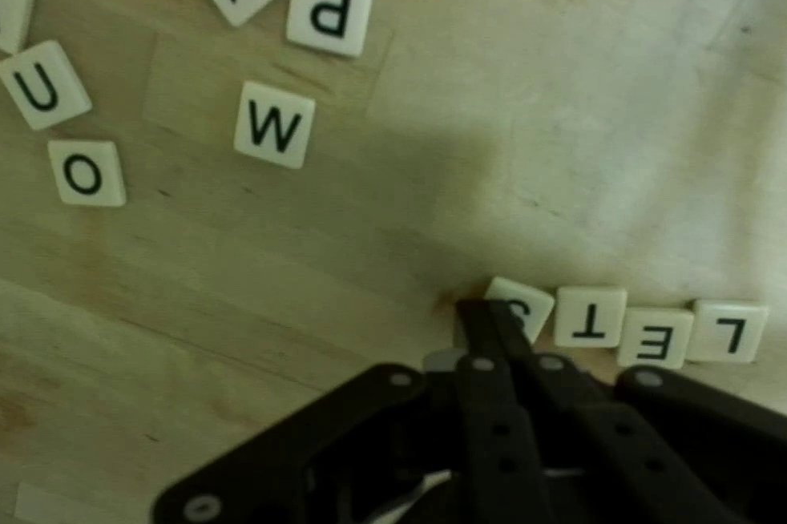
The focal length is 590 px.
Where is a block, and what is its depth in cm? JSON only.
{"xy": [35, 72], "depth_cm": 15.3}
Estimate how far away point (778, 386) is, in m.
0.176
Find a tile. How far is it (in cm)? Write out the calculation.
Pixel: (730, 323)
Opposite edges: (693, 330), (762, 333)
Apparent size = sqrt((762 - 693)^2 + (333 - 330)^2) = 69 px
True size ≈ 1.9 cm
Depth = focal length * true size / apparent size = 590 * 1.9 / 69 = 16.2 cm
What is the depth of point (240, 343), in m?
0.192
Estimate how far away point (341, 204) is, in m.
0.165
